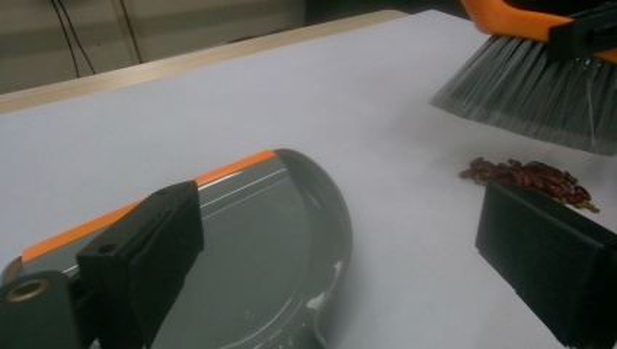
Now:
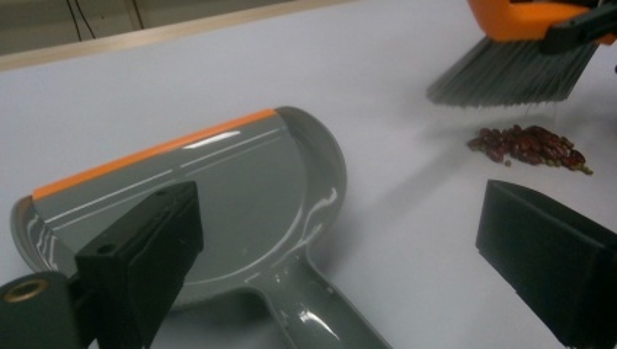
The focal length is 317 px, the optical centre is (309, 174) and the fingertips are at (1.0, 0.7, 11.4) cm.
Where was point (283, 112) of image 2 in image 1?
[281, 154]
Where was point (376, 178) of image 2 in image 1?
[380, 222]
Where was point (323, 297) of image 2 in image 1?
out of view
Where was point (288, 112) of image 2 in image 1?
[287, 154]
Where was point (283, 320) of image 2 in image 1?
out of view
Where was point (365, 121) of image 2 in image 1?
[365, 160]
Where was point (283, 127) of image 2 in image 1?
[283, 169]
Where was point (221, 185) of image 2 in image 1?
[225, 234]
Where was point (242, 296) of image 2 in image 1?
out of view
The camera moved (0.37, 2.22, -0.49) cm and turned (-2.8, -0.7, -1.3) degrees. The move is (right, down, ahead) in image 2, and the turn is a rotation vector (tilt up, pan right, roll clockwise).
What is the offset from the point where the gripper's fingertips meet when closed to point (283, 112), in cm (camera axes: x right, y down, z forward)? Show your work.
Same point in image 1: (281, 154)
Lens distortion: small
With the camera's turn undone = (281, 154) rotated by (2.8, 0.7, 1.3) degrees = (285, 138)
Disparity in y = 138 - 112 = 26 px
Pixels from centre = 138 - 174 = -36 px
Depth = (focal length × move down - pixels from centre × move ahead) / disparity = (317 × 2.22 - (-36) × (-0.49)) / 26 = (703.74 - 17.64) / 26 = 686.1 / 26 = 26.4 cm
Right of the camera = (x - centre x) × depth / focal length = (283 - 309) × 26.4 / 317 = -2.2 cm
Down from the camera = (y - centre y) × depth / focal length = (112 - 174) × 26.4 / 317 = -5.2 cm
From the fingertips = (right, down, depth) - fingertips = (-2.2, -5.2, 26.4) - (1.0, 0.7, 11.4) = (-3.2, -5.9, 15.0) cm
Between the fingers? no
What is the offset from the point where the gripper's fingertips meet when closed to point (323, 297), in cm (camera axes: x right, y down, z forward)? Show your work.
Same point in image 1: out of view, so can't triangulate
Depth by eye ≈ 16.0 cm
Right of the camera = (x - centre x) × depth / focal length = (323 - 309) × 16.0 / 317 = 0.7 cm
Down from the camera = (y - centre y) × depth / focal length = (297 - 174) × 16.0 / 317 = 6.2 cm
From the fingertips = (right, down, depth) - fingertips = (0.7, 6.2, 16.0) - (1.0, 0.7, 11.4) = (-0.3, 5.5, 4.6) cm
Between the fingers? no
